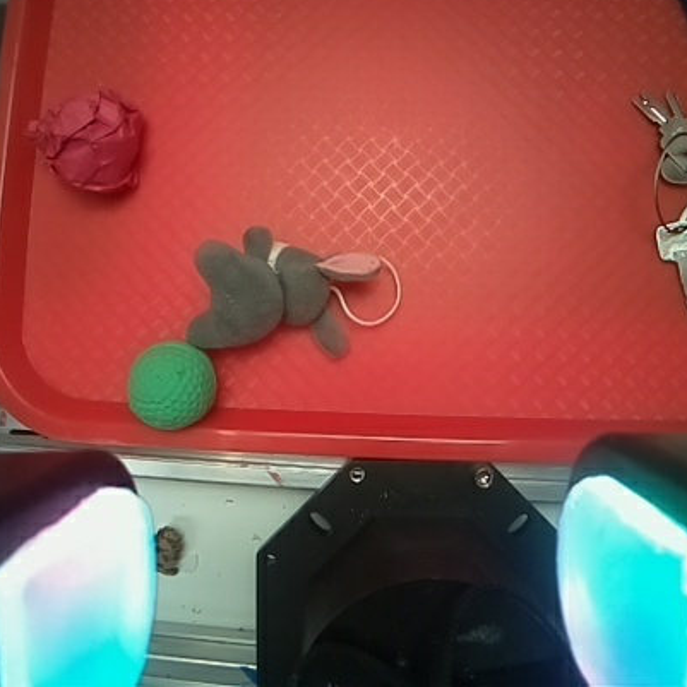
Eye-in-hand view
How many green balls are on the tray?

There is one green ball on the tray.

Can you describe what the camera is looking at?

The camera looks down at a red tray with a textured surface, holding a crumpled red ball, a grey plush toy, a green ball and some keys at the right edge. Below the tray there is a black bracket-like part and a pale surface, with two brightly lit gripper fingers at the bottom corners.

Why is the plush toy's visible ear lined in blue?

It isn't blue; the ear is pink.

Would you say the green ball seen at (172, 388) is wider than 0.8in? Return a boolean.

true

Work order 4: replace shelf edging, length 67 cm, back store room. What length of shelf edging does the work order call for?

The work order calls for 67 cm of shelf edging.

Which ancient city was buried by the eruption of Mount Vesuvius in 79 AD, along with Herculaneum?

Pompeii was buried by that eruption along with Herculaneum.

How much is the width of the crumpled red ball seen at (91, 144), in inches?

2.0in

